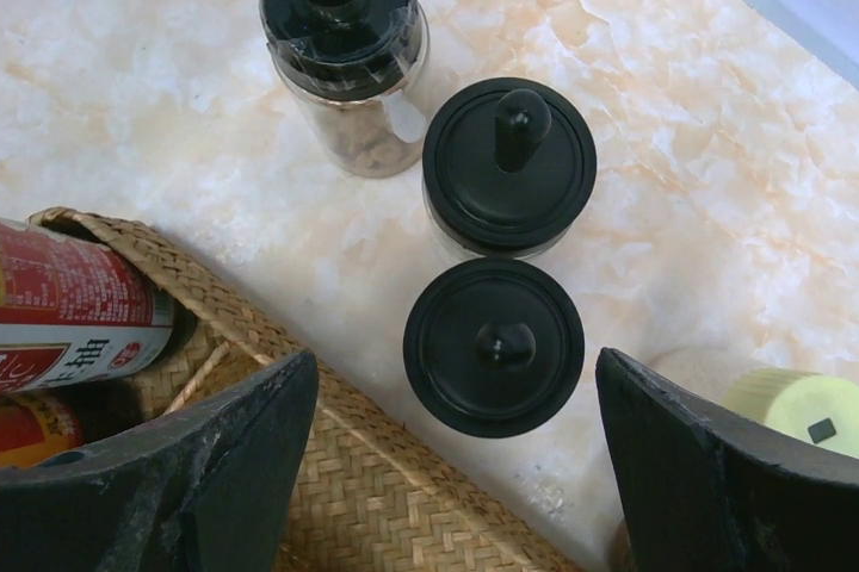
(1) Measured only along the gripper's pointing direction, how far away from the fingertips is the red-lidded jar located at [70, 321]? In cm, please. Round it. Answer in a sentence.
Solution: The along-axis distance from the fingertips to the red-lidded jar located at [70, 321] works out to 3 centimetres.
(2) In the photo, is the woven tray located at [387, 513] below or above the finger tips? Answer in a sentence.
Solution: In the photo, the woven tray located at [387, 513] is below the finger tips.
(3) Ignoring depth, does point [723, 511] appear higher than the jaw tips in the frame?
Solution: Nope.
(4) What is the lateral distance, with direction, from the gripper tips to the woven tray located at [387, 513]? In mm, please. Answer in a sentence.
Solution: The left/right gap between the gripper fingers and the woven tray located at [387, 513] measures 40 millimetres left.
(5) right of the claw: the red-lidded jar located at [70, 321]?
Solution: Nope
